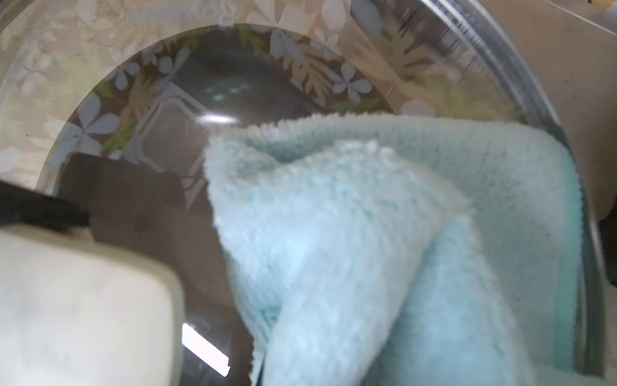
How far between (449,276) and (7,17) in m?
0.208

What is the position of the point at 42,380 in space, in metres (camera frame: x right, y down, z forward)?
(-0.053, 0.035, 0.061)

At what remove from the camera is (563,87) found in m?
0.340

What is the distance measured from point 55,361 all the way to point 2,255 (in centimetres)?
2.5

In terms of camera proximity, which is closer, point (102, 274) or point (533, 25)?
point (102, 274)

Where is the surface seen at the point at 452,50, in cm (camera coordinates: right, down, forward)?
(6.0, -5.6, 13.8)

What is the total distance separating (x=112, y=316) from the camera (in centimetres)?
6.1

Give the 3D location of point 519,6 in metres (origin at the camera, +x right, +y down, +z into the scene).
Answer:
(0.228, -0.189, 0.362)

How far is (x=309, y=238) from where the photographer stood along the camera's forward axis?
64 millimetres

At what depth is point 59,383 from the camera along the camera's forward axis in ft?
0.199

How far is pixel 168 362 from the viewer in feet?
0.207

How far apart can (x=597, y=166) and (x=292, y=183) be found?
1.235 feet

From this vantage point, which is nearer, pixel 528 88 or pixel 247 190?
pixel 247 190

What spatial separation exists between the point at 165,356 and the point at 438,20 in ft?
0.480

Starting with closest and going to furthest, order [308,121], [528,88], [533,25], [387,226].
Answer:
[387,226], [308,121], [528,88], [533,25]

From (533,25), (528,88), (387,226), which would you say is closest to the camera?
(387,226)

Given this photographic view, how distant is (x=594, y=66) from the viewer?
1.124 feet

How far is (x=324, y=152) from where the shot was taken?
0.064 metres

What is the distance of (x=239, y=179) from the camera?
0.067 m

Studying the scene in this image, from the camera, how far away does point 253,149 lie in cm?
7.1

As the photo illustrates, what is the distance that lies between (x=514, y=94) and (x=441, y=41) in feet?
0.114
